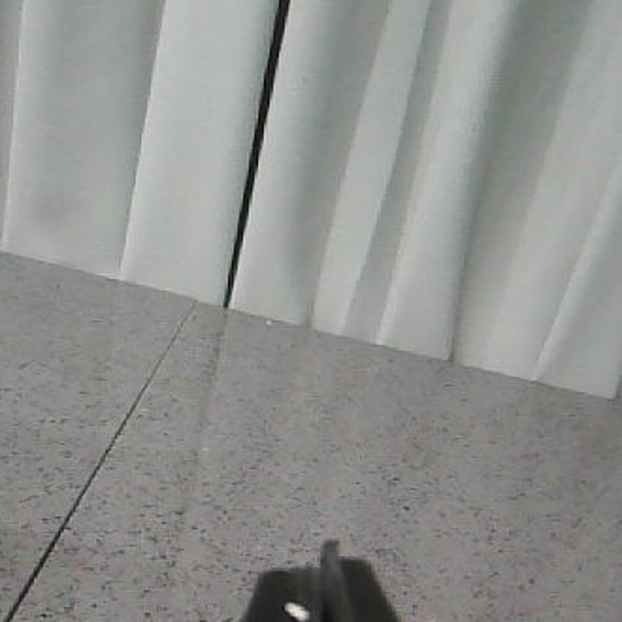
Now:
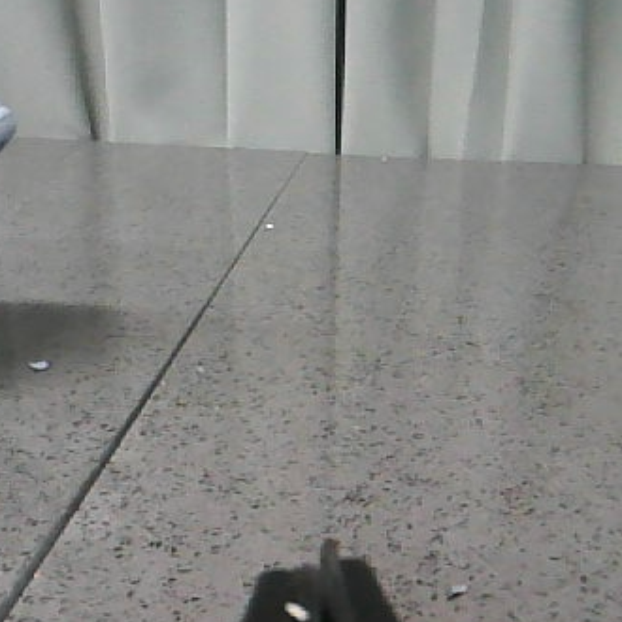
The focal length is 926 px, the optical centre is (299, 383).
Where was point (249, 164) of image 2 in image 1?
[138, 307]
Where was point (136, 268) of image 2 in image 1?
[1, 457]
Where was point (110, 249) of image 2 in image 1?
out of view
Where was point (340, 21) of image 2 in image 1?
[246, 188]
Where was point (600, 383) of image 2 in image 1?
out of view
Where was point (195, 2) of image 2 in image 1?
[108, 139]
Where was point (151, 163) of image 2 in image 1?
[40, 289]
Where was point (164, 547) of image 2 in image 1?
out of view
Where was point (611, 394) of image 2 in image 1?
out of view
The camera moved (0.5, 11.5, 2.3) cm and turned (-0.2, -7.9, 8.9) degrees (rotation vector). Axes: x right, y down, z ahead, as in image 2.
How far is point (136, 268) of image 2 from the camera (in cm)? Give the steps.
Same point in image 1: (1, 457)
Lens distortion: small
Corrected for the turn = (1, 457) rotated by (0.2, 7.9, -8.9) degrees = (150, 485)
Shift in y = 485 - 268 = 217 px
Pixels from centre = 485 - 383 = 102 px
Depth = (focal length × move down - pixels from centre × move ahead) / shift = (926 × 11.5 - 102 × 2.3) / 217 = (10649 - 234.6) / 217 = 10414.4 / 217 = 48.0 cm
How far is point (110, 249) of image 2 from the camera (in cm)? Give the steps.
Same point in image 1: out of view, so can't triangulate
Estimated depth ≈ 51.3 cm
